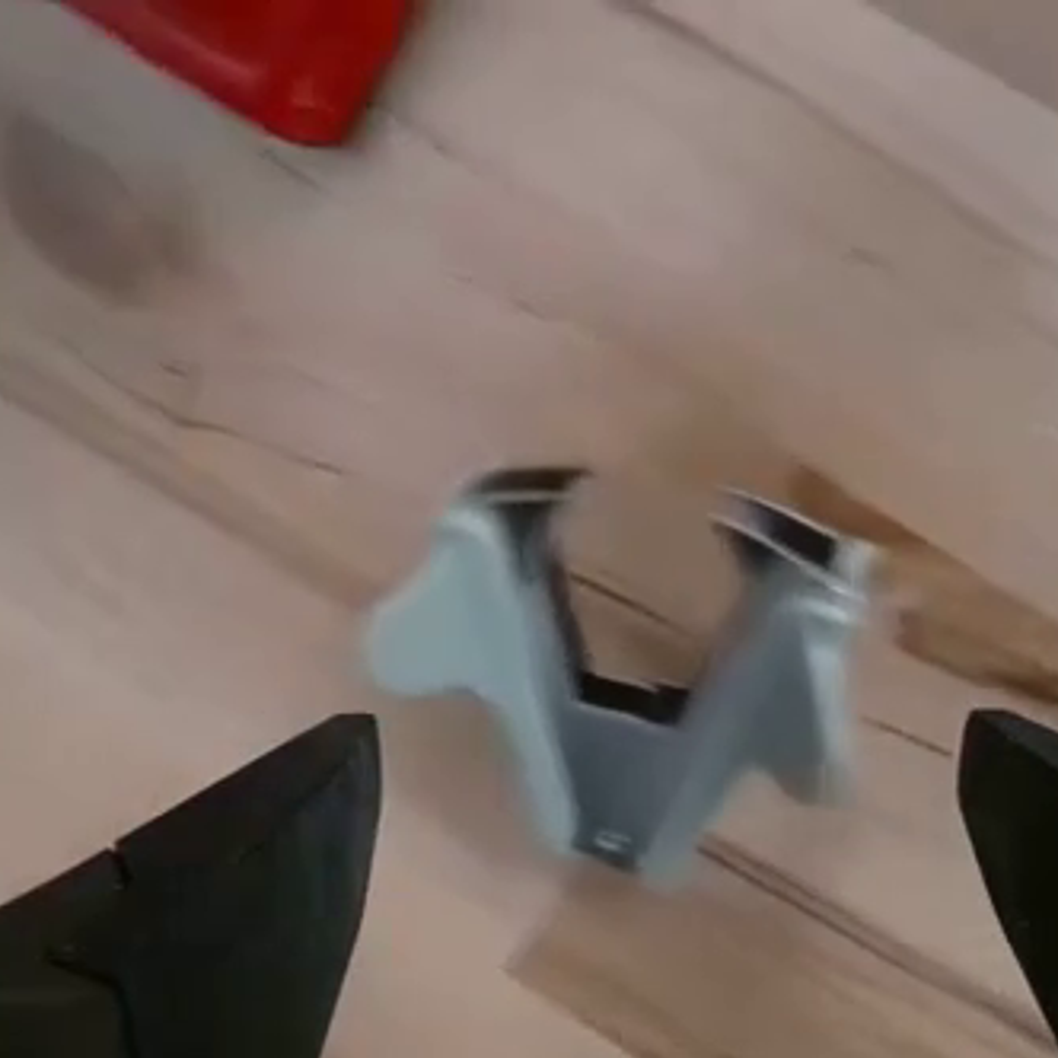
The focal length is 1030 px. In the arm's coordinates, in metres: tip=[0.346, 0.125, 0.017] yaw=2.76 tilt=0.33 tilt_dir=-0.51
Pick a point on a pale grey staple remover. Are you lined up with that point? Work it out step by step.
Pale grey staple remover: at (629, 750)
Spot straight below the gripper: (701, 724)
Error right in the picture ≈ -0.008 m
Error up in the picture ≈ -0.004 m
Picture right, in the arm's axes = (cos(yaw), sin(yaw)) = (cos(2.76), sin(2.76)) = (-0.928, 0.372)
Picture up, in the arm's axes = (-sin(yaw), cos(yaw)) = (-0.372, -0.928)
Move = error right · picture right + error up · picture up = -0.008 · (-0.928, 0.372) + (-0.004) · (-0.372, -0.928) = (0.009, 0.001) m
Goal = tip + move = (0.346, 0.125) + (0.009, 0.001) = (0.355, 0.126) m
Distance to move = √(0.009² + 0.001²) = 0.009 m
Lined up (within 0.02 m)? 0.009 < 0.02, so yes
